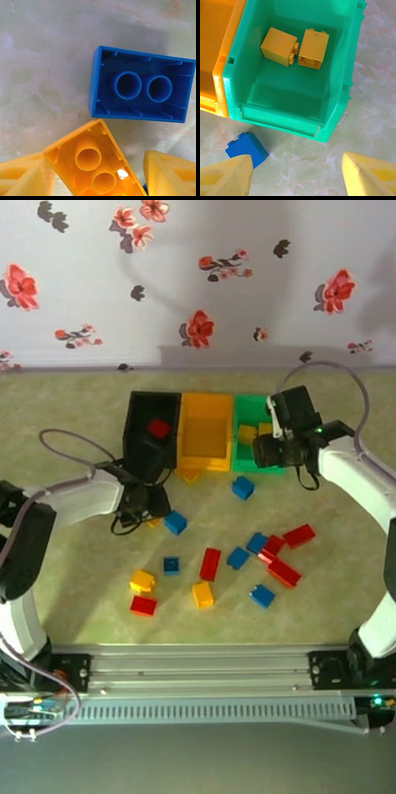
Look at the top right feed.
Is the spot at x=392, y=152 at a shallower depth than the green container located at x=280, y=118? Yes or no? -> no
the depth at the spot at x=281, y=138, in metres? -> 0.218 metres
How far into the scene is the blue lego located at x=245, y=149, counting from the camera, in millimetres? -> 184 millimetres
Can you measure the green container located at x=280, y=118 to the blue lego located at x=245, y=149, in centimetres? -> 5.6 centimetres
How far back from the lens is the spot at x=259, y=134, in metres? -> 0.218 metres
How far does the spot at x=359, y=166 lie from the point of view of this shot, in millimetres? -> 72 millimetres
